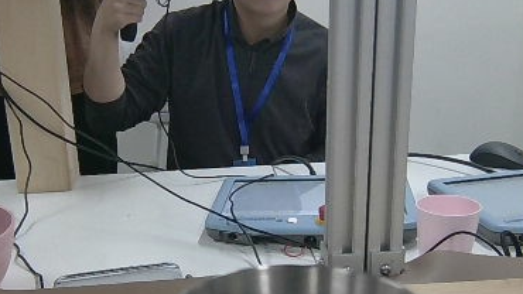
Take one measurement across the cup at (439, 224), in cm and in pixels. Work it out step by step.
True size: about 6.7 cm
Endpoints: (417, 224), (477, 224)
Size in pixels = 477 - 417 = 60 px
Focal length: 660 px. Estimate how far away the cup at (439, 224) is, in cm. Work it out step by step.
Distance = focal length * true size / size in pixels = 660 * 6.7 / 60 = 73.7 cm
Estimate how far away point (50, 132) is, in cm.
112.3
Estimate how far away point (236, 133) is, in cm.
135.5
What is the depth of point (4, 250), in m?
0.724
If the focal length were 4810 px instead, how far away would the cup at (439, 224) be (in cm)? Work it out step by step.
Distance = focal length * true size / size in pixels = 4810 * 6.7 / 60 = 537.1 cm
